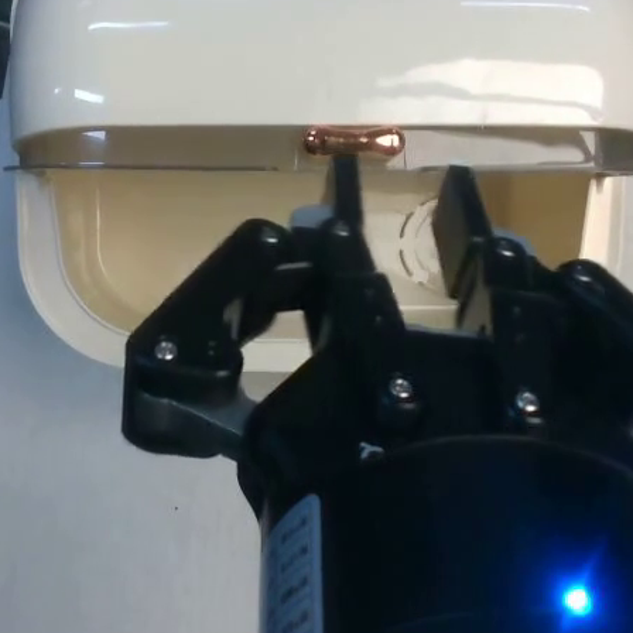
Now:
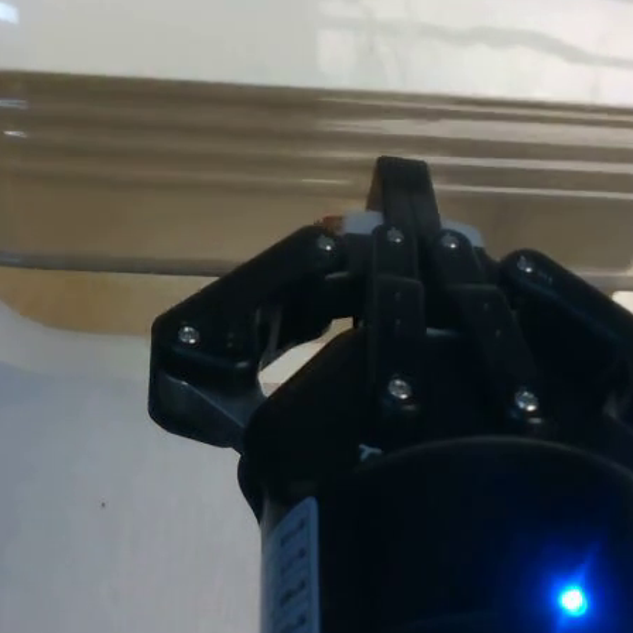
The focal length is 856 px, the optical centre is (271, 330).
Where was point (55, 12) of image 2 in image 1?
[124, 91]
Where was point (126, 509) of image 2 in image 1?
[194, 509]
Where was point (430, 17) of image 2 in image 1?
[365, 77]
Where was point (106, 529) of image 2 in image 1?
[179, 527]
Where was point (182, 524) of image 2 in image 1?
[242, 522]
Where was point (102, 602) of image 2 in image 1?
[177, 592]
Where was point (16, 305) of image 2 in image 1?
[102, 318]
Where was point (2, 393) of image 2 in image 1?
[92, 414]
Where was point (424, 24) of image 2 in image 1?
[361, 81]
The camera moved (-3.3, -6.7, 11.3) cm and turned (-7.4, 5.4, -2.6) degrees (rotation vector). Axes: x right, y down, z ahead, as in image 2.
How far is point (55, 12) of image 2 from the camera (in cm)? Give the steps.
Match in image 1: (124, 91)
Lens distortion: small
Corrected for the turn = (124, 91) rotated by (7.4, -5.4, 2.6) degrees = (45, -49)
Disparity in y = -49 - 12 = -61 px
Pixels from centre = -49 - 330 = -379 px
Depth = (focal length * move down - pixels from centre * move ahead) / disparity = (856 * (-6.7) - (-379) * 11.3) / (-61) = (-5735.2 - (-4282.7)) / (-61) = -1452.5 / (-61) = 23.8 cm
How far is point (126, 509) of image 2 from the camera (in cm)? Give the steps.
Match in image 1: (194, 509)
Lens distortion: small
Corrected for the turn = (194, 509) rotated by (7.4, -5.4, 2.6) degrees = (108, 392)
Disparity in y = 392 - 509 = -117 px
Pixels from centre = 392 - 330 = 62 px
Depth = (focal length * move down - pixels from centre * move ahead) / disparity = (856 * (-6.7) - 62 * 11.3) / (-117) = (-5735.2 - 700.6) / (-117) = -6435.8 / (-117) = 55.0 cm
